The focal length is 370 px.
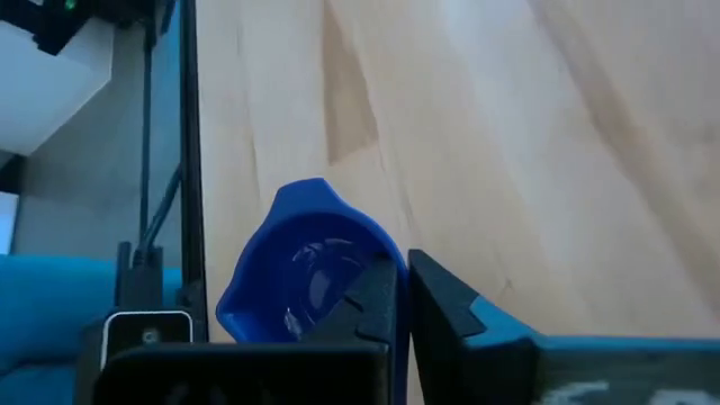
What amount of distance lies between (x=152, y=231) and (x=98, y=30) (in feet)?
10.418

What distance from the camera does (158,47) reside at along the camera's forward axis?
2222mm

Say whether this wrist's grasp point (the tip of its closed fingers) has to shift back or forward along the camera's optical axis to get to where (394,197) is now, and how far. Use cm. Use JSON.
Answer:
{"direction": "forward", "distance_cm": 6.0}

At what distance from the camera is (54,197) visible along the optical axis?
8.222 ft

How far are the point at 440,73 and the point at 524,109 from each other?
0.045 metres

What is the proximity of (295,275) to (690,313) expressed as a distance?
0.121 m

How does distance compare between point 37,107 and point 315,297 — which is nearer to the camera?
point 315,297

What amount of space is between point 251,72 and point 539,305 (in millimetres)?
225

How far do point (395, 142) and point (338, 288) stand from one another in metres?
0.086

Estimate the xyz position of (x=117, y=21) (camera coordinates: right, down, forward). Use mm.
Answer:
(-1823, -1327, 2636)

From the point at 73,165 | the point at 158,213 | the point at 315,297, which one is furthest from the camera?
the point at 73,165

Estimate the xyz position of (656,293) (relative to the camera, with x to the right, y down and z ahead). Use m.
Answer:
(0.091, 0.028, 0.113)

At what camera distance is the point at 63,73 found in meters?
2.375

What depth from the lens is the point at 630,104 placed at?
0.423 feet

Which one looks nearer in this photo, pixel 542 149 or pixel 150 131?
pixel 542 149

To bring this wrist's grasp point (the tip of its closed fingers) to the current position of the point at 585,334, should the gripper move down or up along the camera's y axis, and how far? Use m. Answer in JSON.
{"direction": "down", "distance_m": 0.025}

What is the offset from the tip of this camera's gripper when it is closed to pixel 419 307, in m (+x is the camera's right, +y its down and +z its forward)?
(0.001, 0.005, -0.027)

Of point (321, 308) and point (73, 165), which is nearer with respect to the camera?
point (321, 308)

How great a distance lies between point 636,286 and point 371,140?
0.123 meters

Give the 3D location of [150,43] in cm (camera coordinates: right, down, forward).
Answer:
(-137.5, -101.7, 229.0)

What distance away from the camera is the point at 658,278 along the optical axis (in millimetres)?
114

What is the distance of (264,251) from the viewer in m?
0.113

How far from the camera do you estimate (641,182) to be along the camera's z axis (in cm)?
12.2

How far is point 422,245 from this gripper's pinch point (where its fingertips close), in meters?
0.049

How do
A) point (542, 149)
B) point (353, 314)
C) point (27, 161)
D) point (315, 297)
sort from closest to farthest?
1. point (353, 314)
2. point (315, 297)
3. point (542, 149)
4. point (27, 161)

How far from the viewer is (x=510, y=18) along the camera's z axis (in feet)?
0.527

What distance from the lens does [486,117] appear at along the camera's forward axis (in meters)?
0.156
